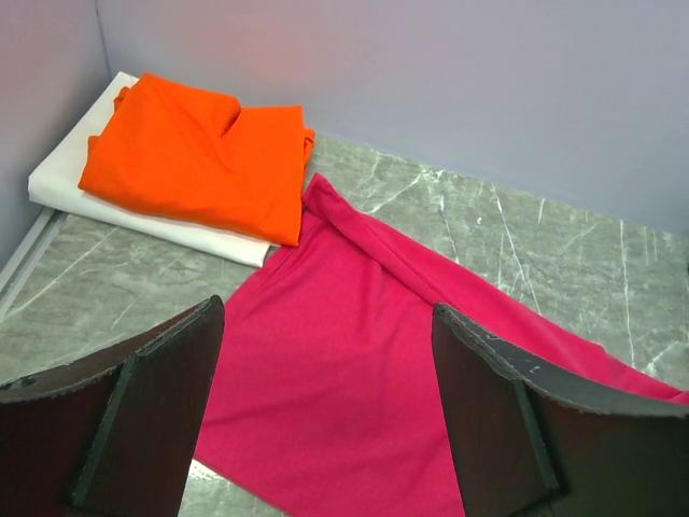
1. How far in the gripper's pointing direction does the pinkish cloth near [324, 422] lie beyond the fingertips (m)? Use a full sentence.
The along-axis distance from the fingertips to the pinkish cloth works out to 0.054 m.
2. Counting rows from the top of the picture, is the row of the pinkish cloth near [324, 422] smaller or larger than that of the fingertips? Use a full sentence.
The row number is larger for the pinkish cloth near [324, 422].
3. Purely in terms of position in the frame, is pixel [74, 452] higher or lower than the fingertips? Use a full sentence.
Pixel [74, 452] is lower in the frame.
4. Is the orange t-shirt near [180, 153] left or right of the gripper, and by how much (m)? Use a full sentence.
The side-to-side move that centers the gripper on the orange t-shirt is 0.181 m to the left.
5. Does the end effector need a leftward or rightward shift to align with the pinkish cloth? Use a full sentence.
With the gripper as reference, the pinkish cloth sits to the left.
